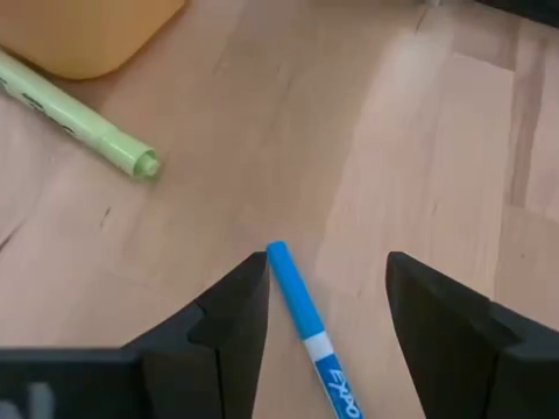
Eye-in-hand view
Q1. Camera's view: is rightward or leftward the way to push the green marker seen at 8,73 so it ends up touching the blue marker seen at 305,315?
A1. rightward

Q2. If the blue marker seen at 305,315 and the green marker seen at 8,73 swapped places, on which side of the green marker seen at 8,73 would the blue marker seen at 305,315 then be in the image, right or left?
A2. left

